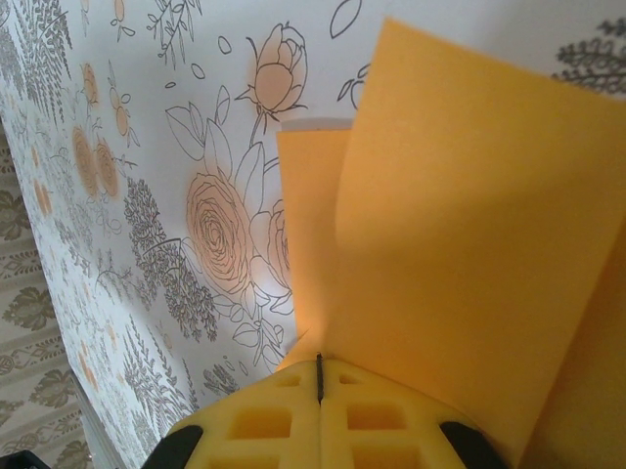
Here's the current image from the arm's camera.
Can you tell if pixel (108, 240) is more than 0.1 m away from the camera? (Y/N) Y.
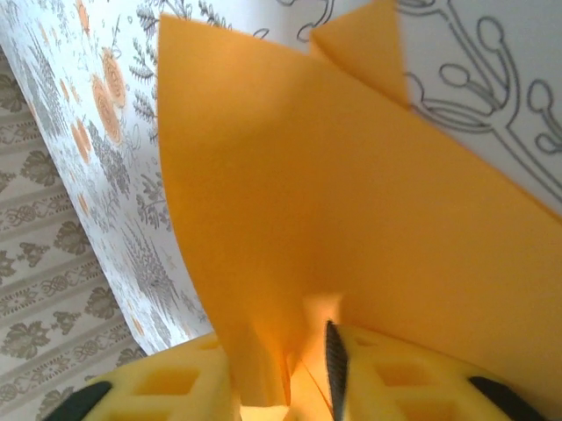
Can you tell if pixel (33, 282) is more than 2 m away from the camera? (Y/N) N.
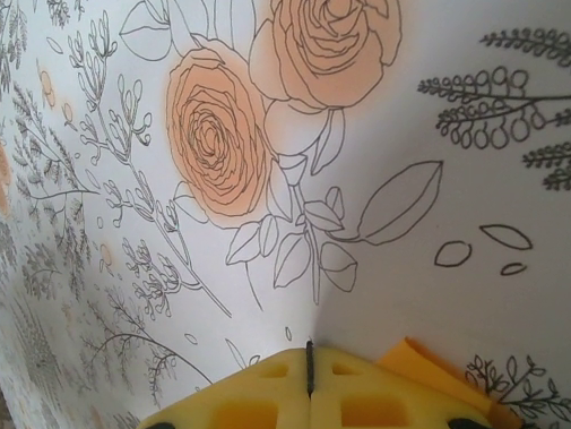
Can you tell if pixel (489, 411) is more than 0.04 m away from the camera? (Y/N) Y.
